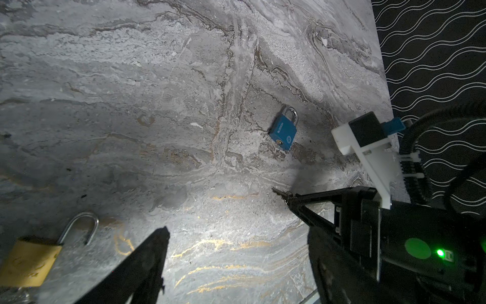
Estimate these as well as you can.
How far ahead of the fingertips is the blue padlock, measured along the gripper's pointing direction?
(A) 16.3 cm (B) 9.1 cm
A
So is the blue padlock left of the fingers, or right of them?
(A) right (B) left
A
